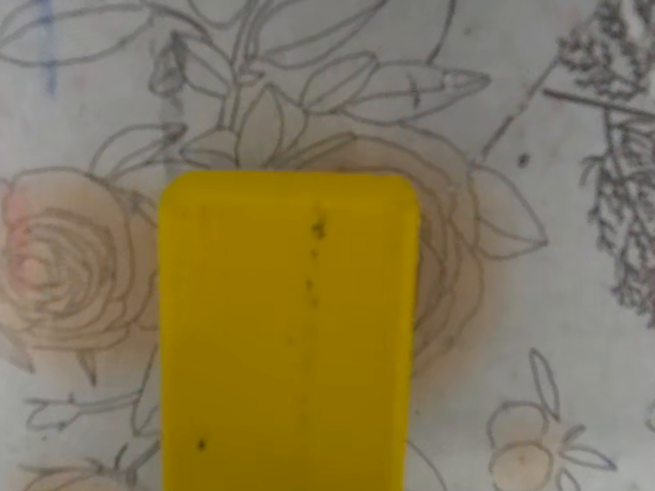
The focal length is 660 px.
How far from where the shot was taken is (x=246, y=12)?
82 millimetres

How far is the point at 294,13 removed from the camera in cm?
8.3

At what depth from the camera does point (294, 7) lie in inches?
3.26

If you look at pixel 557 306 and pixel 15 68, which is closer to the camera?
pixel 15 68

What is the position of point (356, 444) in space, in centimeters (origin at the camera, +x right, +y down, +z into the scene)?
(0.3, 2.2, 8.2)

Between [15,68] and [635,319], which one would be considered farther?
[635,319]

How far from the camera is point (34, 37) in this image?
7.9cm

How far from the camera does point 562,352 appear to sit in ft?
0.35

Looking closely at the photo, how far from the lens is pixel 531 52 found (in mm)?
89

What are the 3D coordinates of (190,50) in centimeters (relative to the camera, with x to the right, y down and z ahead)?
(-1.8, -2.4, 8.3)

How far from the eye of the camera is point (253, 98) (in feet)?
0.28

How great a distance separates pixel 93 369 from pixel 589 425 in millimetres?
79

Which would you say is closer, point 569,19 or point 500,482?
point 569,19

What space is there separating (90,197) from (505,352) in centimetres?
6.6

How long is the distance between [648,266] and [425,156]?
3.9cm

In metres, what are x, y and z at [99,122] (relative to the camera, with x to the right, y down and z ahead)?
(-0.030, -0.015, 0.084)

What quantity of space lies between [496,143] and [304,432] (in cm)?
4.5

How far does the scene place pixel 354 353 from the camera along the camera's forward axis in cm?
7.9

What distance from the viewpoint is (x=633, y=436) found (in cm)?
11.5

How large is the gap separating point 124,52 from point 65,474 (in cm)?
6.2
